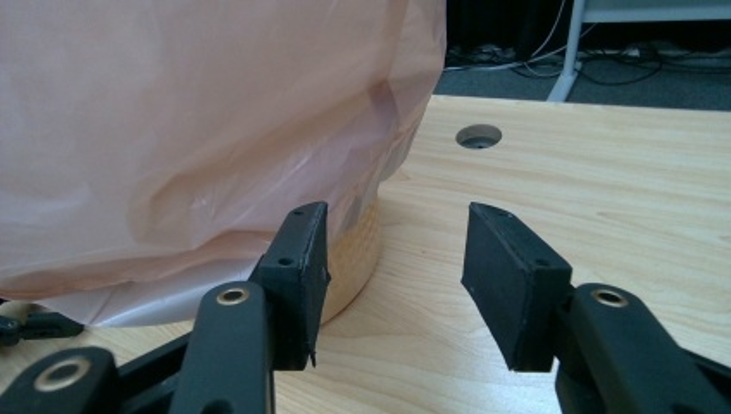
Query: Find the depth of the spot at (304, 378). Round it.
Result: ~0.26 metres
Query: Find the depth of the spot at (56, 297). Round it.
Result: ~0.13 metres
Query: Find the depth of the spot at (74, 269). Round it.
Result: ~0.11 metres
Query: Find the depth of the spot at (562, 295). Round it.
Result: ~0.07 metres
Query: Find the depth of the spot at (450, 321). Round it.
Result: ~0.27 metres
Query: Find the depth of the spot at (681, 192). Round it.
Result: ~0.30 metres
